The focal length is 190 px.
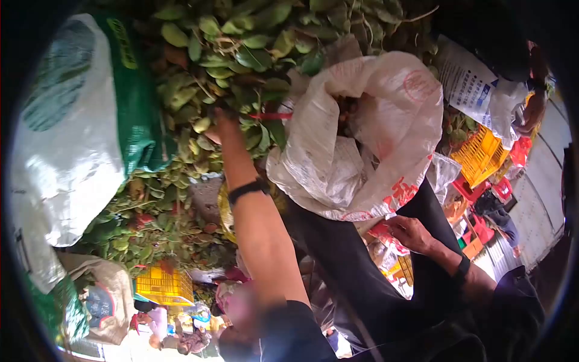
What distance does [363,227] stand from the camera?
131.5 centimetres

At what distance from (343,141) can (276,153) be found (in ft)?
0.518

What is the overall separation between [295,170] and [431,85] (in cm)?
31.2

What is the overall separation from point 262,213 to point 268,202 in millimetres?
26

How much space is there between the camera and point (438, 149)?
23.63 inches

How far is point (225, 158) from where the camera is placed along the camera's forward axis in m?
0.317

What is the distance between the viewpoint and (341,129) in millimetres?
451

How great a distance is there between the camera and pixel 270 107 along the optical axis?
1.339ft

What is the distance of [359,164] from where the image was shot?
37.9 cm

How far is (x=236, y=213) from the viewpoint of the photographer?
0.251 metres

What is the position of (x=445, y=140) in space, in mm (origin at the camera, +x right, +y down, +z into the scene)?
(623, -203, 557)

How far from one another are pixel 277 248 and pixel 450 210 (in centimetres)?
253.2

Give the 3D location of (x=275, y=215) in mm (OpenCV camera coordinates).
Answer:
(-29, 38, 276)

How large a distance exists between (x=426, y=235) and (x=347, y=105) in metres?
0.354

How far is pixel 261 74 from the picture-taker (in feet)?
1.050

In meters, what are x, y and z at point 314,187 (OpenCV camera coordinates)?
(0.035, -0.004, 0.331)

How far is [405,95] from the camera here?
0.917 feet
